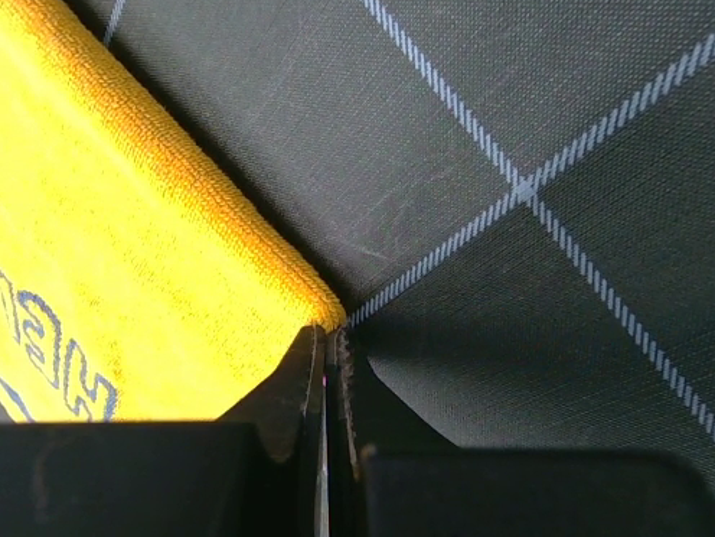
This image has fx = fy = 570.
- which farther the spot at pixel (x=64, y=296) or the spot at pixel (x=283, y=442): the spot at pixel (x=64, y=296)
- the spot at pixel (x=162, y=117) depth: 15.4 centimeters
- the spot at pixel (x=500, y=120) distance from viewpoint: 10.7 centimeters
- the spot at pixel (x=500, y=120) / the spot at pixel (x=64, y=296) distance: 18.3 centimeters
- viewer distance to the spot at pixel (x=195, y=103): 15.1 centimeters
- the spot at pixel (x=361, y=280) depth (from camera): 14.1 centimeters
